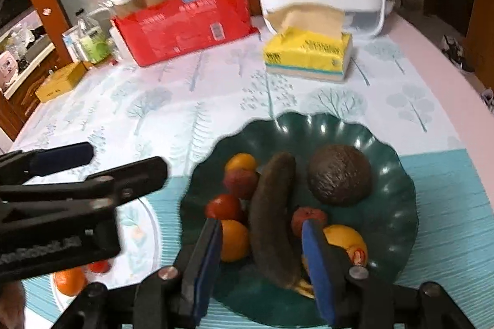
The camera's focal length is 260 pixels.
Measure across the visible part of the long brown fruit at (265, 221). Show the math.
True size ~ 3.6 cm
Edge pixels: (248, 222), (288, 220)
Apparent size = sqrt((288 - 248)**2 + (222 - 220)**2) = 40 px
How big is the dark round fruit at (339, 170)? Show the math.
True size ~ 5.5 cm
Edge pixels: (339, 144), (339, 205)
Apparent size = 205 - 144 = 61 px
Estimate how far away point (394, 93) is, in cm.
35.1
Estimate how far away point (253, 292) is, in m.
0.204
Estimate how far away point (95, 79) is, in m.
0.571
